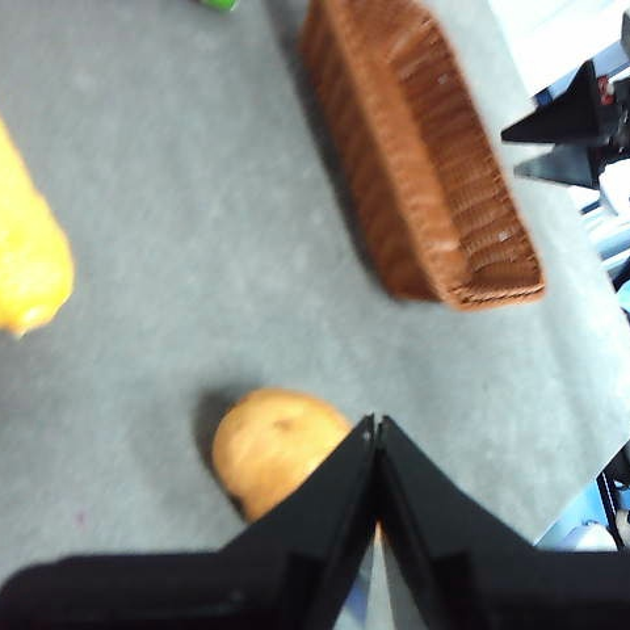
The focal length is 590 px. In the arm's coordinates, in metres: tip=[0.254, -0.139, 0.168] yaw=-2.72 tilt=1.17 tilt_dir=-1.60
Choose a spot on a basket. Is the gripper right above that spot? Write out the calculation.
Basket: at (440, 222)
Spot straight below the gripper: (71, 560)
Error right in the image ≈ 0.242 m
Error up in the image ≈ 0.336 m
Image right, in the arm's axes = (cos(yaw), sin(yaw)) = (cos(-2.72), sin(-2.72)) = (-0.912, -0.409)
Image up, in the arm's axes = (-sin(yaw), cos(yaw)) = (0.409, -0.912)
Move = error right × image right + error up × image up = 0.242 × (-0.912, -0.409) + 0.336 × (0.409, -0.912) = (-0.083, -0.405) m
New position = tip + move = (0.254, -0.139) + (-0.083, -0.405) = (0.171, -0.544) m
Distance to move = √((-0.083)² + (-0.405)²) = 0.413 m
Lined up (within 0.02 m)? 0.413 ≥ 0.02, so no
